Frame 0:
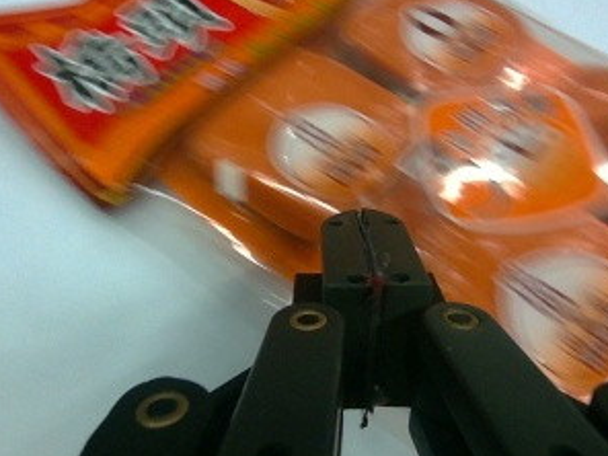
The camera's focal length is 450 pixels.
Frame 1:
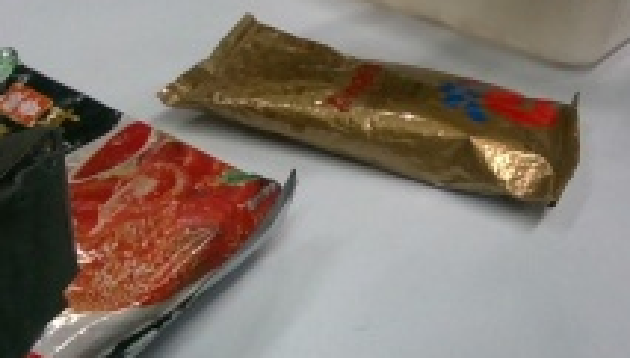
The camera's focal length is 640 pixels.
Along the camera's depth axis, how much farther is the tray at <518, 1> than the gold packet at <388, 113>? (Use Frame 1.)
Close to 8.3 centimeters.

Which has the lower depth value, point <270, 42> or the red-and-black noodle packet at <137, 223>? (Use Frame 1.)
That would be the red-and-black noodle packet at <137, 223>.

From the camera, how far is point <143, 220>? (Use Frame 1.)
Close to 21.2 centimeters.

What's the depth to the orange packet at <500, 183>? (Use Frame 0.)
I'd estimate 14.2 centimeters.

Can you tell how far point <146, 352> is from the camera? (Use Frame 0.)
It's roughly 12.7 centimeters from the lens.

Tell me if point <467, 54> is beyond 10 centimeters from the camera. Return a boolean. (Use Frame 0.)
True

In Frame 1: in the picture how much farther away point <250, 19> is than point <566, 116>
7.0 centimeters farther.

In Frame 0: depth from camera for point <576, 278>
Around 12.2 centimeters.

